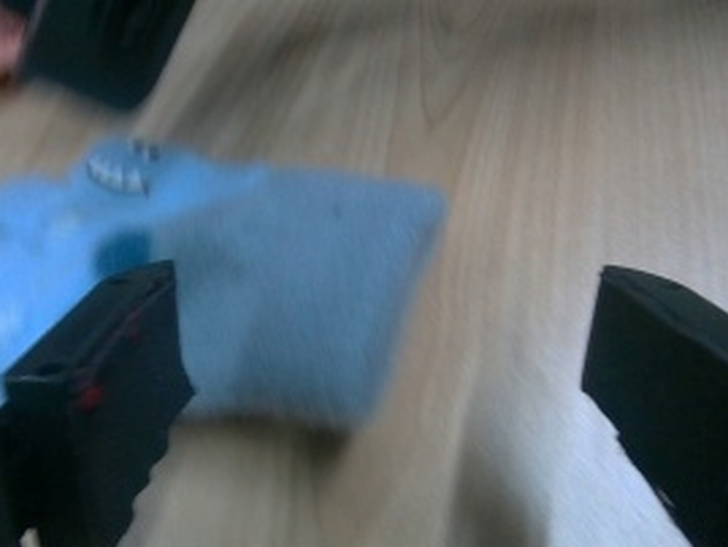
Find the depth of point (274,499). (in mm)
Point (274,499) sits about 126 mm away.
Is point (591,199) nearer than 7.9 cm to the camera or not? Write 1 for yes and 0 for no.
0
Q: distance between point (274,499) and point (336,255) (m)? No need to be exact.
About 0.06 m.
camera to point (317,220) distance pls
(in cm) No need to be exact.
I'd say 15 cm.
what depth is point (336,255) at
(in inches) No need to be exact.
Approximately 6 in.
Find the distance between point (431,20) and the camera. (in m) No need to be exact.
It's about 0.22 m away.
